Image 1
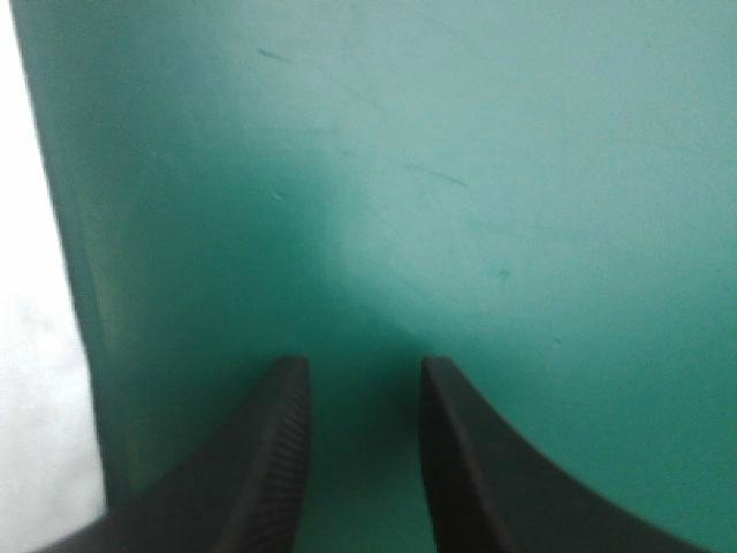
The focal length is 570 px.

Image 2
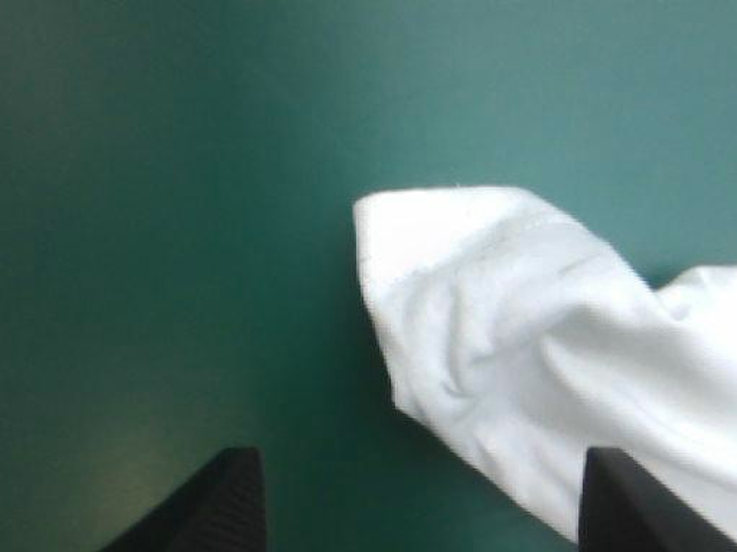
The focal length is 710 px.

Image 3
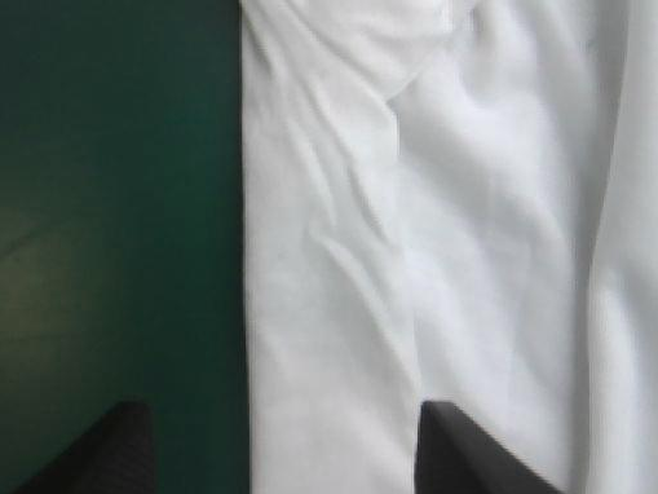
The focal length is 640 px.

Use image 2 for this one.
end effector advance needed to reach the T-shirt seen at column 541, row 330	62mm
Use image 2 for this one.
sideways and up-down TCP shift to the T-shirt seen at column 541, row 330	29mm right, then 5mm up
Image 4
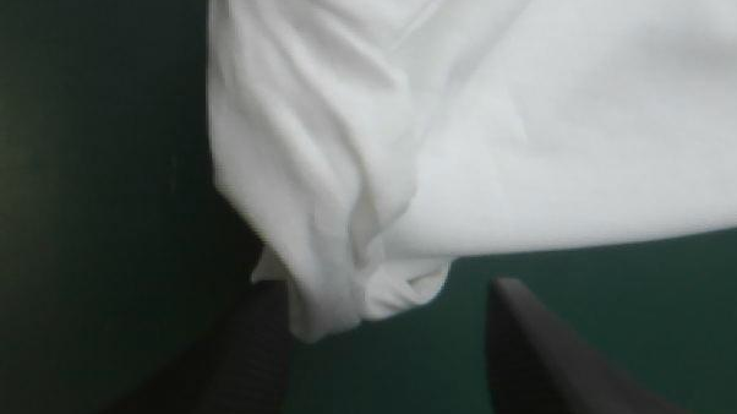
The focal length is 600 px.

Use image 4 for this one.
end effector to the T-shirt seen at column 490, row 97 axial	50mm
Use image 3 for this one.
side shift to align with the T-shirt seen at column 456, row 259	49mm right
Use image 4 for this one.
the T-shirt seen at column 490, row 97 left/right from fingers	25mm right
